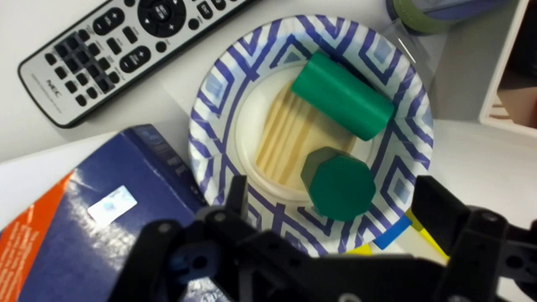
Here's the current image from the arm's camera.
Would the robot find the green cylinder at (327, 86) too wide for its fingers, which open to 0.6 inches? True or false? true
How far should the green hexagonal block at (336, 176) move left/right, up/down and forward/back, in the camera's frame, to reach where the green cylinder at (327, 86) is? left 0.1 inches, then up 2.1 inches, then forward 0.5 inches
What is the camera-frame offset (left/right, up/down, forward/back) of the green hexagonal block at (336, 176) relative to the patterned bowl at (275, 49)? right 1.4 inches, then down 3.0 inches, then back 0.6 inches
